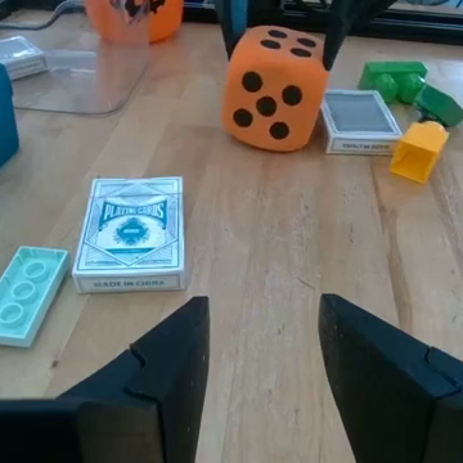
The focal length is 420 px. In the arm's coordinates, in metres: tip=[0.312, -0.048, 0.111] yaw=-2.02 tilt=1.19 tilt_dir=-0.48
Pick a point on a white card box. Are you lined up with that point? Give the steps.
White card box: pixel (130, 259)
Spot straight below the gripper: below the picture
Offset right in the picture ~ -0.060 m
Offset up in the picture ~ 0.108 m
Picture right, in the arm's axes = (cos(yaw), sin(yaw)) = (cos(-2.02), sin(-2.02)) = (-0.434, -0.901)
Picture up, in the arm's axes = (-sin(yaw), cos(yaw)) = (0.901, -0.434)
Move = offset right * picture right + offset up * picture up = -0.060 * (-0.434, -0.901) + 0.108 * (0.901, -0.434) = (0.123, 0.007) m
Goal = tip + move = (0.312, -0.048) + (0.123, 0.007) = (0.435, -0.041) m
Distance to move = sqrt(0.123**2 + 0.007**2) = 0.123 m
Lined up (within 0.02 m)? 0.123 >= 0.02, so no
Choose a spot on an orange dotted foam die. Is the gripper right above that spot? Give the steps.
Orange dotted foam die: pixel (278, 75)
Spot straight below the gripper: below the picture
Offset right in the picture ~ 0.033 m
Offset up in the picture ~ 0.251 m
Picture right, in the arm's axes = (cos(yaw), sin(yaw)) = (cos(-2.02), sin(-2.02)) = (-0.434, -0.901)
Picture up, in the arm's axes = (-sin(yaw), cos(yaw)) = (0.901, -0.434)
Move = offset right * picture right + offset up * picture up = 0.033 * (-0.434, -0.901) + 0.251 * (0.901, -0.434) = (0.212, -0.139) m
Goal = tip + move = (0.312, -0.048) + (0.212, -0.139) = (0.524, -0.187) m
Distance to move = sqrt(0.212**2 + (-0.139)**2) = 0.254 m
Lined up (within 0.02 m)? 0.254 >= 0.02, so no
